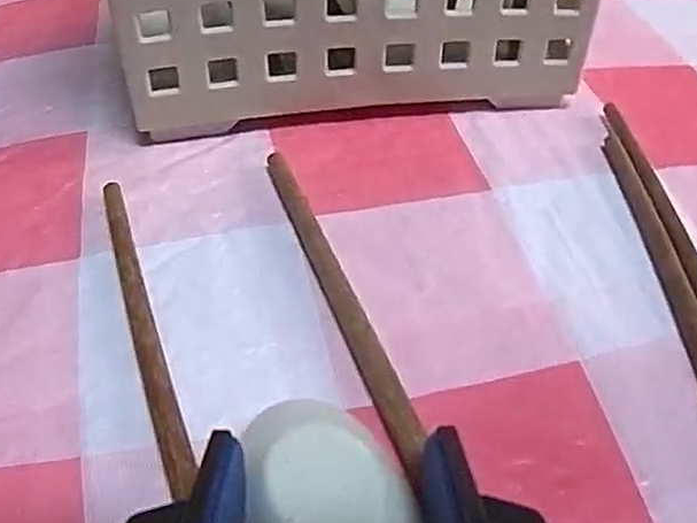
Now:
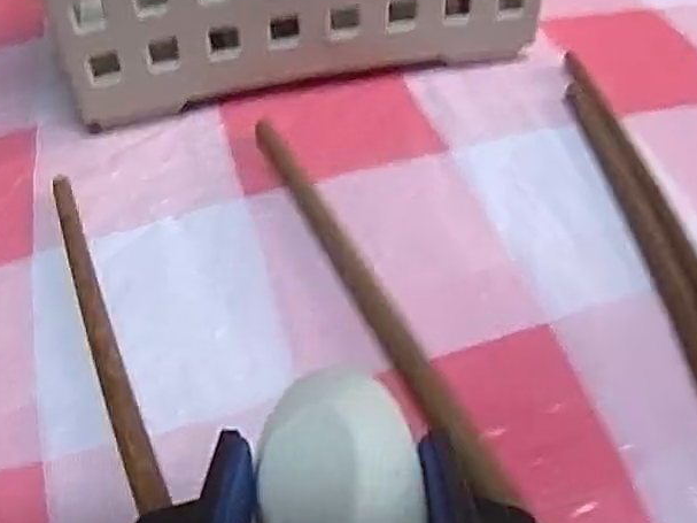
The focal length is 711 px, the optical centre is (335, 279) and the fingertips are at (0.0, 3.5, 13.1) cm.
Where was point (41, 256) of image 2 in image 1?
[89, 259]
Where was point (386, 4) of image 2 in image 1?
[440, 43]
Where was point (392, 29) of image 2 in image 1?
[444, 68]
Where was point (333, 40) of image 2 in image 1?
[387, 75]
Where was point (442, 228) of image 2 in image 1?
[481, 263]
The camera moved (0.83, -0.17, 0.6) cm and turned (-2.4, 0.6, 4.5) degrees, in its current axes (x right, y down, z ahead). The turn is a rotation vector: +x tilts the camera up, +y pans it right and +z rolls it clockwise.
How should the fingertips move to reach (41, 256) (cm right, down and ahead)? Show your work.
In image 1: (89, 259)
Lens distortion: too large to triangulate
Depth by eye ≈ 16.9 cm
Right of the camera ≈ -7.4 cm
Down from the camera ≈ -0.6 cm
From the fingertips = (right, down, depth) - fingertips = (-7.4, -0.6, 16.9) - (0.0, 3.5, 13.1) = (-7.4, -4.1, 3.8) cm
Would closing now pinch that exact spot? no
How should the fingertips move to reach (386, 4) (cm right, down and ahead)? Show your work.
In image 1: (440, 43)
Lens distortion: significant, but it mostly cancels in the depth
Corrected for the turn = (440, 43) rotated by (2.4, -0.6, -4.5) degrees = (414, 2)
Disparity in x = 414 - 386 = 28 px
Pixels from centre = 414 - 335 = 79 px
Depth = (focal length · move right - pixels from centre · move ahead) / disparity = (711 · 0.83 - 79 · 0.6) / 28 = (590.13 - 47.4) / 28 = 542.73 / 28 = 19.4 cm
Right of the camera ≈ 1.5 cm
Down from the camera ≈ -7.9 cm
From the fingertips = (right, down, depth) - fingertips = (1.5, -7.9, 19.4) - (0.0, 3.5, 13.1) = (1.5, -11.4, 6.3) cm
Would closing now pinch that exact spot? no
